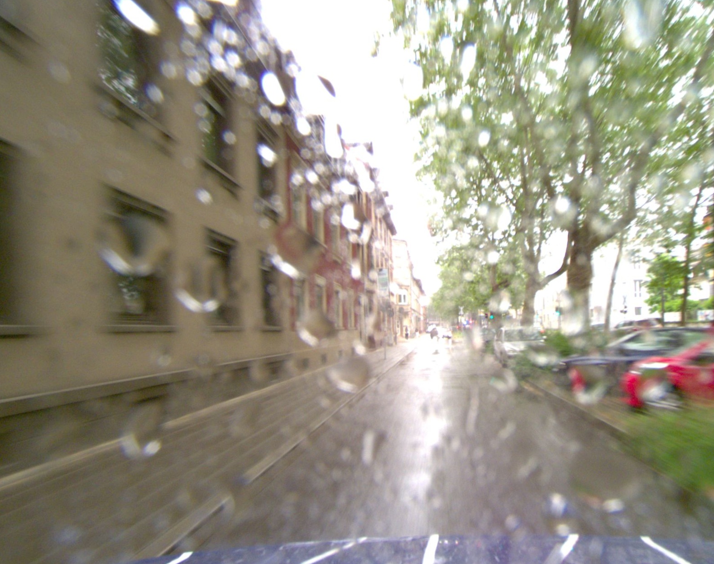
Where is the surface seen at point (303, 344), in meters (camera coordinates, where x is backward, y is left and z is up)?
(-13.92, 1.59, -2.09)

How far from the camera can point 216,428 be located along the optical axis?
7.23 metres

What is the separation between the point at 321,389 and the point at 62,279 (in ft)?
21.9

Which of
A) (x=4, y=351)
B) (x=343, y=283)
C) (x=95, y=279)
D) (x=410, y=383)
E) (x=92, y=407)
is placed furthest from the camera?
(x=343, y=283)

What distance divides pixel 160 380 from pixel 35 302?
2.29 metres

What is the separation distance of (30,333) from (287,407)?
4613 millimetres

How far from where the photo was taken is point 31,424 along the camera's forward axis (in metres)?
5.04

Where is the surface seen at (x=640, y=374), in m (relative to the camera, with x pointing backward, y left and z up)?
(-5.53, -4.38, -1.39)

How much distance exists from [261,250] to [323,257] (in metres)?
5.69

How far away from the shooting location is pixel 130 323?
706 cm

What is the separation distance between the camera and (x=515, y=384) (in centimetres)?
1105

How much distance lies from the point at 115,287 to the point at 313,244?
9180 millimetres

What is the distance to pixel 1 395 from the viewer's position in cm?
490

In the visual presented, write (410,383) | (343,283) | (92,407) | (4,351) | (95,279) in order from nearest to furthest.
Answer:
(4,351)
(92,407)
(95,279)
(410,383)
(343,283)

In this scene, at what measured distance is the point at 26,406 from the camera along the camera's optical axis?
5.14m

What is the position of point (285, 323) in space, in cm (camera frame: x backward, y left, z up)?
(-1263, 192, -125)

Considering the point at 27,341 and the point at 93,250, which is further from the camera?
the point at 93,250

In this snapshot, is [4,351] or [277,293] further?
[277,293]

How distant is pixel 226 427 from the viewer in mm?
7202

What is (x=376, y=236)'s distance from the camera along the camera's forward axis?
3029cm

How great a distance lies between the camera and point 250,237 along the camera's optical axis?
10.8 meters

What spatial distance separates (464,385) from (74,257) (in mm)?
8042

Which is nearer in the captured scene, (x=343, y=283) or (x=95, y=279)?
(x=95, y=279)
